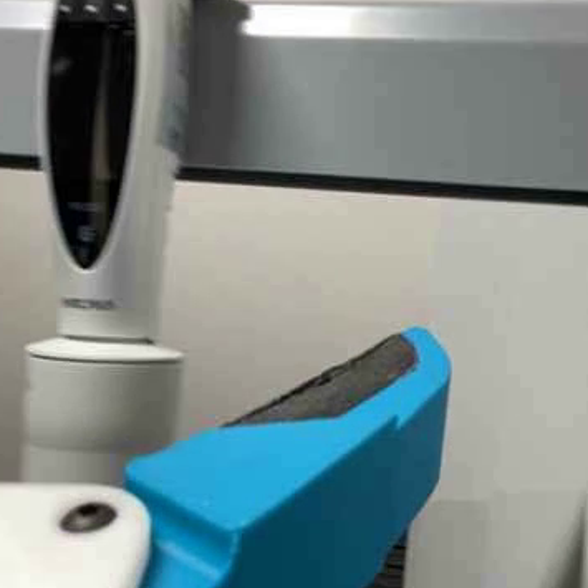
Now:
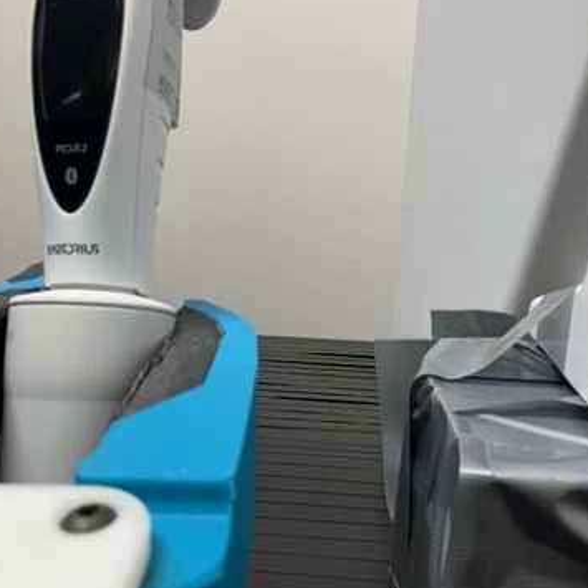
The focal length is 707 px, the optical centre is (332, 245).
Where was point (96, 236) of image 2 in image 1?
moved
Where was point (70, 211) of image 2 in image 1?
moved
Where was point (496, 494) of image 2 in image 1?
out of view
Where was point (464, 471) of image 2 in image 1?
out of view
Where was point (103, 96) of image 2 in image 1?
moved
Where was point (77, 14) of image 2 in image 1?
moved
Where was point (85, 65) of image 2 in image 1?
moved
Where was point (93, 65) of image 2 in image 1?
moved
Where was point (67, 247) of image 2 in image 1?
moved
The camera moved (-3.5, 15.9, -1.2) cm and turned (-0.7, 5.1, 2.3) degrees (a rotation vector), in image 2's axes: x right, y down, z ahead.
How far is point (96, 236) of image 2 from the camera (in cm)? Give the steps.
Same point in image 1: it moved, so can't triangulate
Depth by eye: about 12.0 cm
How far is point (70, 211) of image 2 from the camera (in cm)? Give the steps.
Same point in image 1: it moved, so can't triangulate
Depth by eye: about 12.0 cm
